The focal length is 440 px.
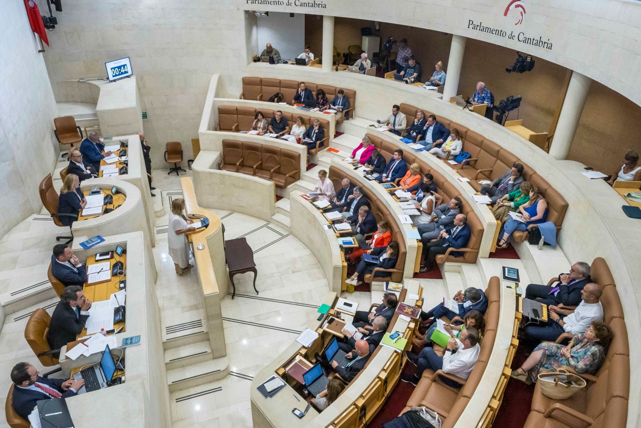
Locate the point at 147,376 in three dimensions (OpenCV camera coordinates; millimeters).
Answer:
(-1665, 1557, 4261)

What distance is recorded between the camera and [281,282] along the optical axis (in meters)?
8.39

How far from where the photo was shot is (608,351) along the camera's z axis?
449cm

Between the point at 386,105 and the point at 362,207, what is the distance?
14.2ft

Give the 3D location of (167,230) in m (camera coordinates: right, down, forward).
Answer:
(-3.42, 0.38, 9.87)

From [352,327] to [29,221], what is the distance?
5.98 m

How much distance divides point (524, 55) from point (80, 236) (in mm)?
10527

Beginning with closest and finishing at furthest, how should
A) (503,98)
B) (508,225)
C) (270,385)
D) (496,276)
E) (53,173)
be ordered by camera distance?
(270,385), (496,276), (508,225), (53,173), (503,98)

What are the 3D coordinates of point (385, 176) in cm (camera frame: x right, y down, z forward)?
(135, -77, 918)

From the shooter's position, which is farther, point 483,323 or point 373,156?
point 373,156

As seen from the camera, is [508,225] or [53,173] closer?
[508,225]

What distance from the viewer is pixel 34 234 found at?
7.38 m

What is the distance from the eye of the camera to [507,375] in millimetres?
4447

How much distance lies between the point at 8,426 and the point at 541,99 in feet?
38.1

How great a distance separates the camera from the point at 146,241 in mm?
7240

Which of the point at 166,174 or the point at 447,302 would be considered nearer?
the point at 447,302

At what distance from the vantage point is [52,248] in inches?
283

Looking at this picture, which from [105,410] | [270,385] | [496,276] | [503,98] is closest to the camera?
[105,410]

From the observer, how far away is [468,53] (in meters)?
12.6

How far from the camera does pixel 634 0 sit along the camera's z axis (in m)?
5.66

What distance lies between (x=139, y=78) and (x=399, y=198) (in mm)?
8619

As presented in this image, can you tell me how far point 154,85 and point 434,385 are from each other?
37.3ft

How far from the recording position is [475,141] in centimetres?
902
